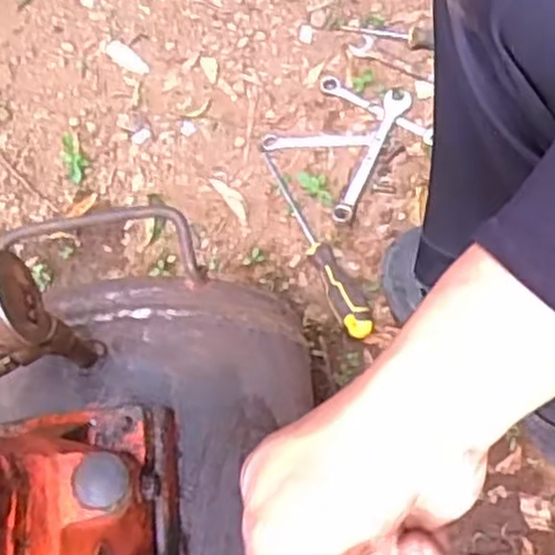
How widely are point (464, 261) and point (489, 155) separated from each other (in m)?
0.124

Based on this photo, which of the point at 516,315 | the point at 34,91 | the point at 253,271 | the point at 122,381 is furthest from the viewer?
the point at 34,91

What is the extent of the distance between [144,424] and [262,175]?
43.7 centimetres

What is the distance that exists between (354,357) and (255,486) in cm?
46.0

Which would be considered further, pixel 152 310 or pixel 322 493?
pixel 152 310

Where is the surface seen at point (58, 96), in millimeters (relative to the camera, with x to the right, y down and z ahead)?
(-250, -206, 886)

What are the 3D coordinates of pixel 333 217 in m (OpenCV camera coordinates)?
(0.058, -0.063, 0.797)

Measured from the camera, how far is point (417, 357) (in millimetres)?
276

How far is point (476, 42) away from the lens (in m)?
0.326

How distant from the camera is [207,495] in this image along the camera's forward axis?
46.0 cm

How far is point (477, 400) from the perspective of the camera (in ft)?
0.921

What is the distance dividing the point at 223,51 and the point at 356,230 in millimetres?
272

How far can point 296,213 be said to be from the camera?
807 millimetres

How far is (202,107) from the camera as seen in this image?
0.866 metres

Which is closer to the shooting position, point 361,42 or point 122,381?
point 122,381

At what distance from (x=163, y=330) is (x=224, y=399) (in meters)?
0.058

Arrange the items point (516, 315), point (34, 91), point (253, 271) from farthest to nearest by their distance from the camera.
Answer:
point (34, 91) > point (253, 271) > point (516, 315)

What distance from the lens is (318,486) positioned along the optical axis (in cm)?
28.3

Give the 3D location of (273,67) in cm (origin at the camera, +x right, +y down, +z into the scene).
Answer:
(-0.5, -23.9, 86.8)

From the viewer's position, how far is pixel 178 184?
836mm

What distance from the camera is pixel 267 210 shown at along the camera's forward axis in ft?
2.668

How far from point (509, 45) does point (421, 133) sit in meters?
0.518

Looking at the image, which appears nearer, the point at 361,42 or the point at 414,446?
the point at 414,446
